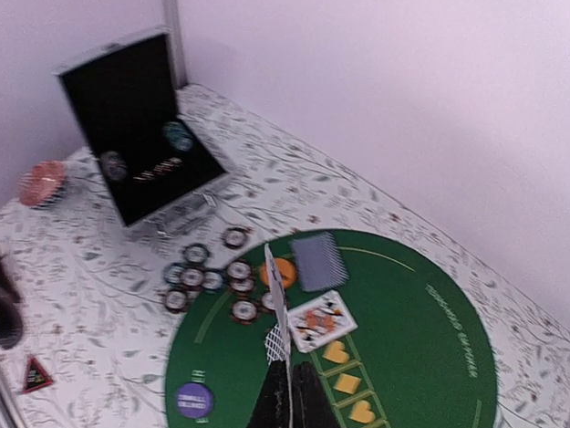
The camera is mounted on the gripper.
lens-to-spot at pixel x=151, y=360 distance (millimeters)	360
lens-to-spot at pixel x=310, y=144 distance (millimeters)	621
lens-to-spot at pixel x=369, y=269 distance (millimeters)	460
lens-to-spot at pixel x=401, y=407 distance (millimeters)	337
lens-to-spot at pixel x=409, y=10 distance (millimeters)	324
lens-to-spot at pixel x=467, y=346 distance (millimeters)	386
